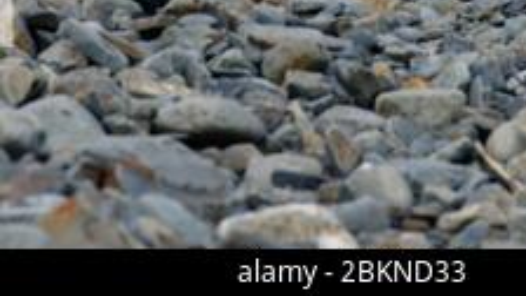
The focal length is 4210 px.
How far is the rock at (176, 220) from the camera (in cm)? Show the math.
Edge pixels: (132, 226), (209, 226)
True size ≈ 11.6 cm
Size in the image = 209 - 132 = 77 px
Depth = focal length · true size / size in the image = 4210 · 11.6 / 77 = 634.2 cm
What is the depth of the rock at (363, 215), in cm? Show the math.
Edge pixels: (337, 215), (391, 215)
True size ≈ 8.6 cm
Size in the image = 391 - 337 = 54 px
Depth = focal length · true size / size in the image = 4210 · 8.6 / 54 = 670.5 cm
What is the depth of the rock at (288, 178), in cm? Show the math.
Edge pixels: (243, 180), (324, 177)
True size ≈ 13.4 cm
Size in the image = √((324 - 243)² + (180 - 177)²) = 81 px
Depth = focal length · true size / size in the image = 4210 · 13.4 / 81 = 696.5 cm
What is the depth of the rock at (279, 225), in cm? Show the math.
Edge pixels: (217, 233), (352, 234)
True size ≈ 20.7 cm
Size in the image = √((352 - 217)² + (234 - 233)²) = 135 px
Depth = focal length · true size / size in the image = 4210 · 20.7 / 135 = 645.5 cm
